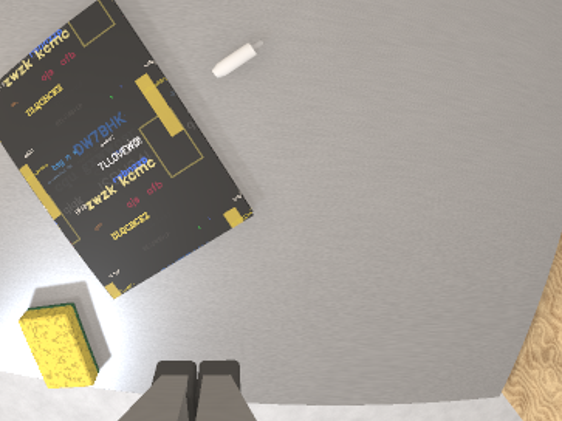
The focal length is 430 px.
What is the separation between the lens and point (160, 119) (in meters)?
0.337

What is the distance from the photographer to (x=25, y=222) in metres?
0.358

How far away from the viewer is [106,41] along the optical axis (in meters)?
0.313

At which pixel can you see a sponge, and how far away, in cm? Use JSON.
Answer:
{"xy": [59, 345], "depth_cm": 36.7}

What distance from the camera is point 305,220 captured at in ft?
1.277

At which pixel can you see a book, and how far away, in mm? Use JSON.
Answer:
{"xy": [112, 149], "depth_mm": 339}

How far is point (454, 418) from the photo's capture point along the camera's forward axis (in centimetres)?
130.3

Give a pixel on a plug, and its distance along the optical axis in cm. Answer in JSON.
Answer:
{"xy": [236, 59], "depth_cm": 33.1}

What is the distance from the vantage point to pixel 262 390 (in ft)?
1.439

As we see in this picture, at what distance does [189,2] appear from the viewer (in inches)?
12.77
